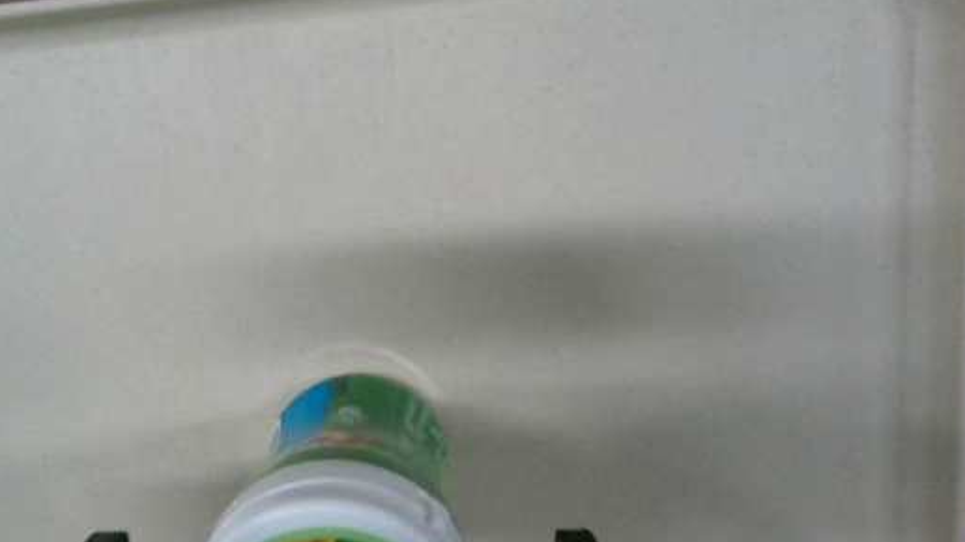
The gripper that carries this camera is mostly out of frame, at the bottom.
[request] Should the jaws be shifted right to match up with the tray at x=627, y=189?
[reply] yes
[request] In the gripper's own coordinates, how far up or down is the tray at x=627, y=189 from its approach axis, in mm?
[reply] up 74 mm
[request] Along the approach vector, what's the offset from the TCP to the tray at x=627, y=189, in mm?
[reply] around 54 mm
